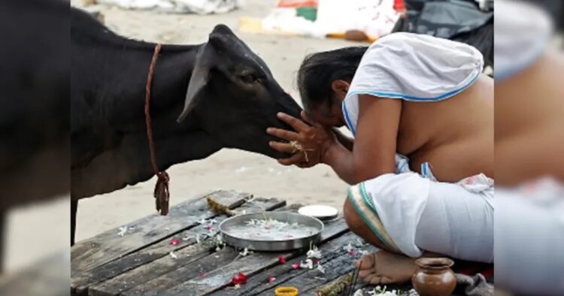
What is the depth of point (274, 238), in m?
3.434
